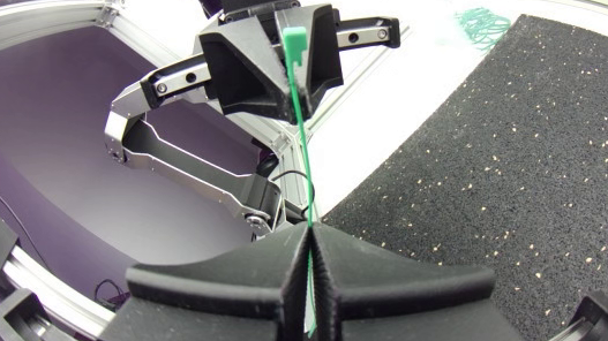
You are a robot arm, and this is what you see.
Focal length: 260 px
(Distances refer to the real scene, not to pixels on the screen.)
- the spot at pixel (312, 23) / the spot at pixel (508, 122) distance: 12.5 inches
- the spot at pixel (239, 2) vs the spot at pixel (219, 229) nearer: the spot at pixel (239, 2)
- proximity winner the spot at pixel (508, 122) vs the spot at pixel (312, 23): the spot at pixel (312, 23)
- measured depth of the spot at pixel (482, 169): 11.0 inches
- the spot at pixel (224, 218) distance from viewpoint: 74.1 inches
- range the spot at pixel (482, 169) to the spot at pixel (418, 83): 11.4 inches
